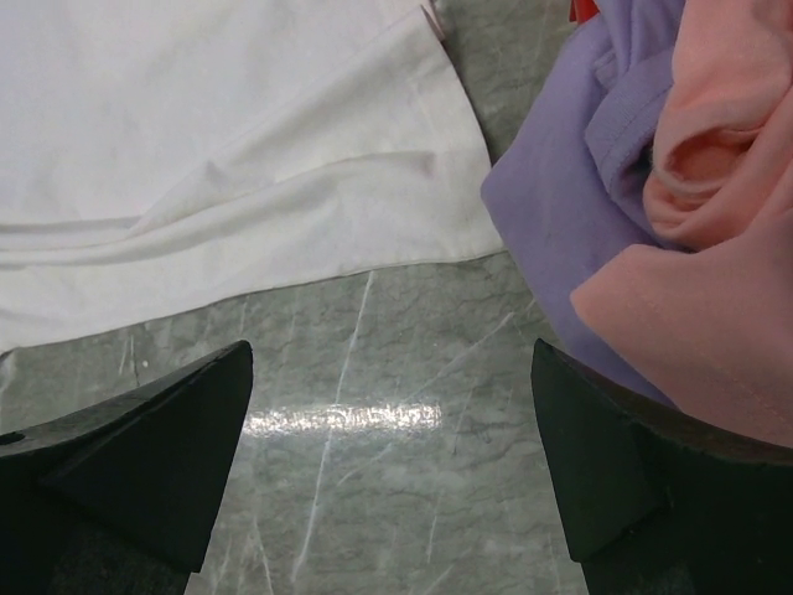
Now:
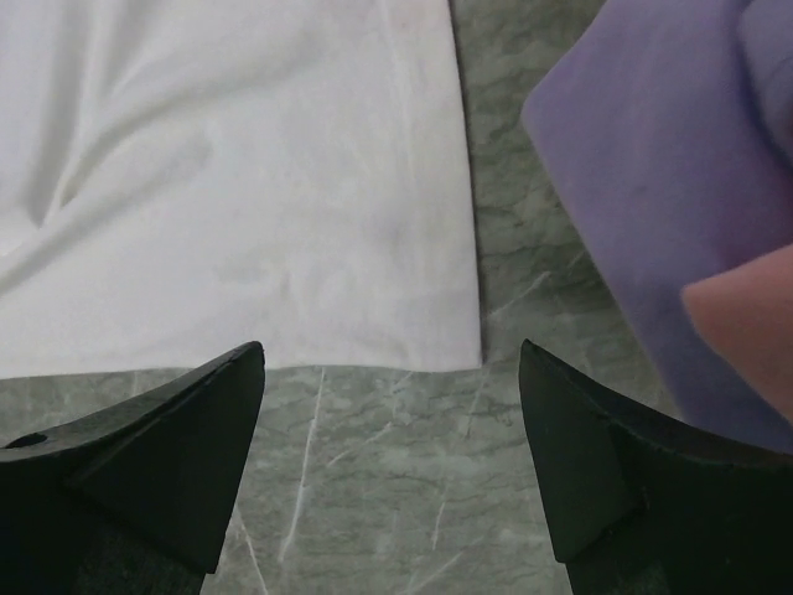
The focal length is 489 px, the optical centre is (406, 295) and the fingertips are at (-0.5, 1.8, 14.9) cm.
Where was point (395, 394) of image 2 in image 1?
[395, 416]
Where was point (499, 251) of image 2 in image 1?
[475, 297]
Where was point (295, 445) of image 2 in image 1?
[311, 466]
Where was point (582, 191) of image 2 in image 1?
[517, 243]
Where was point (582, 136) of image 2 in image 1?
[515, 206]
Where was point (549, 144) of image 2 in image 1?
[498, 212]
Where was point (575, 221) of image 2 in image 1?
[520, 267]
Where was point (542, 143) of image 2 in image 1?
[493, 212]
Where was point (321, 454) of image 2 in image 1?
[333, 473]
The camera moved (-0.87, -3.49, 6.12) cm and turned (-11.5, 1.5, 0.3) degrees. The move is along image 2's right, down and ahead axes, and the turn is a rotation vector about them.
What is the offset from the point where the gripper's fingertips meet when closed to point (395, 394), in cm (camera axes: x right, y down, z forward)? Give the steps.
Same point in image 1: (395, 416)
Lens distortion: small
Corrected for the turn = (395, 416) rotated by (11.5, -1.5, -0.3) degrees = (383, 316)
Shift in y = 316 - 394 = -78 px
Pixels from centre = 316 - 295 = 21 px
Depth = (focal length × move down - pixels from centre × move ahead) / shift = (489 × (-3.49) - 21 × 6.12) / (-78) = (-1706.61 - 128.52) / (-78) = -1835.13 / (-78) = 23.5 cm
Right of the camera = (x - centre x) × depth / focal length = (395 - 406) × 23.5 / 489 = -0.5 cm
Down from the camera = (y - centre y) × depth / focal length = (394 - 295) × 23.5 / 489 = 4.8 cm
From the fingertips = (right, down, depth) - fingertips = (-0.5, 4.8, 23.5) - (-0.5, 1.8, 14.9) = (0.0, 3.0, 8.6) cm
Would closing now pinch that exact spot? no
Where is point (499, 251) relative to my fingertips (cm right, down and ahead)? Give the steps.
Same point in image 1: (475, 297)
Lens distortion: small
Corrected for the turn = (475, 297) rotated by (11.5, -1.5, -0.3) degrees = (463, 197)
Shift in y = 197 - 251 = -54 px
Pixels from centre = 197 - 295 = -98 px
Depth = (focal length × move down - pixels from centre × move ahead) / shift = (489 × (-3.49) - (-98) × 6.12) / (-54) = (-1706.61 - (-599.76)) / (-54) = -1106.85 / (-54) = 20.5 cm
Right of the camera = (x - centre x) × depth / focal length = (499 - 406) × 20.5 / 489 = 3.9 cm
Down from the camera = (y - centre y) × depth / focal length = (251 - 295) × 20.5 / 489 = -1.8 cm
From the fingertips = (right, down, depth) - fingertips = (3.9, -1.8, 20.5) - (-0.5, 1.8, 14.9) = (4.4, -3.6, 5.6) cm
Would closing now pinch that exact spot? no
